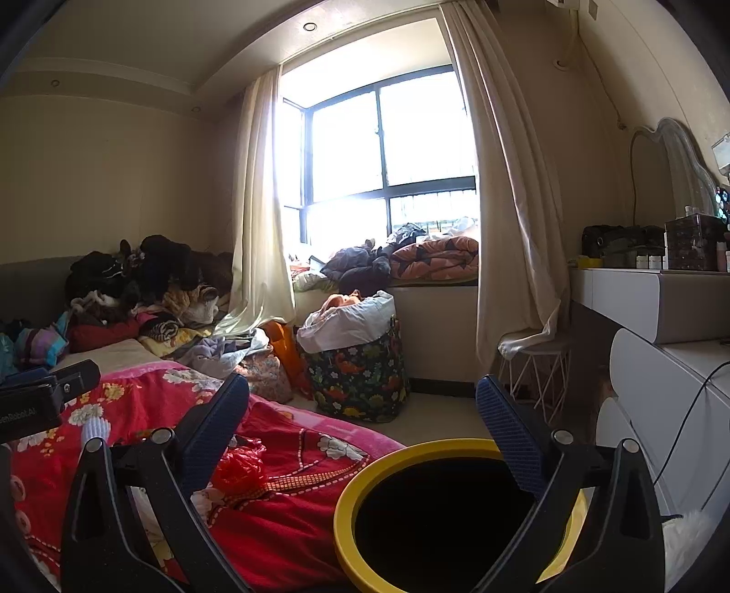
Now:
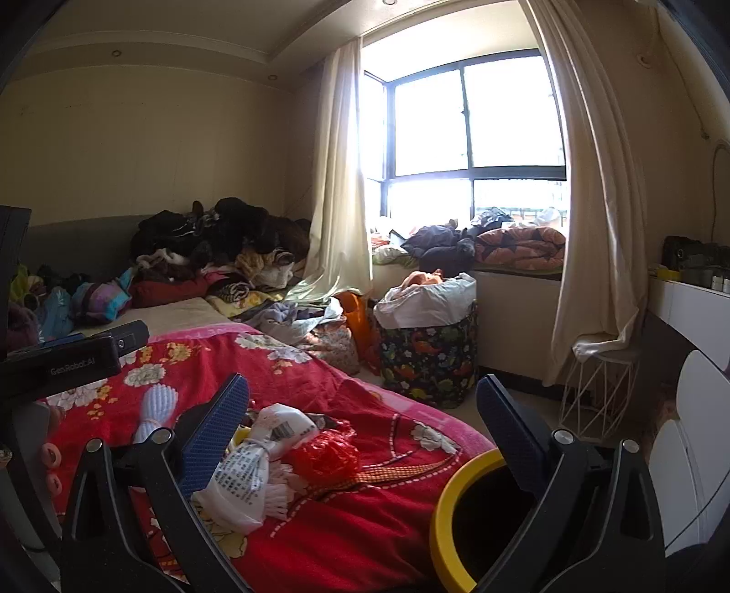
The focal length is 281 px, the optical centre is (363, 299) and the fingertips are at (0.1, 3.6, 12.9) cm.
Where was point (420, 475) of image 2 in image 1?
[326, 481]
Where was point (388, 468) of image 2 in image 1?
[296, 477]
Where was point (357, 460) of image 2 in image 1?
[262, 470]
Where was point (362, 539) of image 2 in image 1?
[274, 541]
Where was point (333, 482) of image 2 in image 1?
[243, 491]
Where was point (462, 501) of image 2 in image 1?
[368, 503]
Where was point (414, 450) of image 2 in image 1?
[320, 460]
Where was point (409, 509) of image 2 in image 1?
[317, 512]
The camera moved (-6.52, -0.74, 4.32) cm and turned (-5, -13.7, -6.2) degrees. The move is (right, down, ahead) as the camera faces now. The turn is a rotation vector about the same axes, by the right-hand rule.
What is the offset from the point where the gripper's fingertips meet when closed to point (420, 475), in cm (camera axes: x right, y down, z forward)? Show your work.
In image 1: (326, 481)
Lens distortion: too large to triangulate
Depth ≈ 28.6 cm
Right of the camera ≈ 7.0 cm
Down from the camera ≈ 21.4 cm
From the fingertips = (right, down, depth) − fingertips = (7.0, 21.4, 28.6) − (0.1, 3.6, 12.9) = (6.9, 17.8, 15.7) cm
Between the fingers? no
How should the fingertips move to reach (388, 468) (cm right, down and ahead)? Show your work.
In image 1: (296, 477)
Lens distortion: too large to triangulate
Depth ≈ 29.8 cm
Right of the camera ≈ 3.1 cm
Down from the camera ≈ 20.7 cm
From the fingertips = (right, down, depth) − fingertips = (3.1, 20.7, 29.8) − (0.1, 3.6, 12.9) = (3.0, 17.1, 16.9) cm
Between the fingers? no
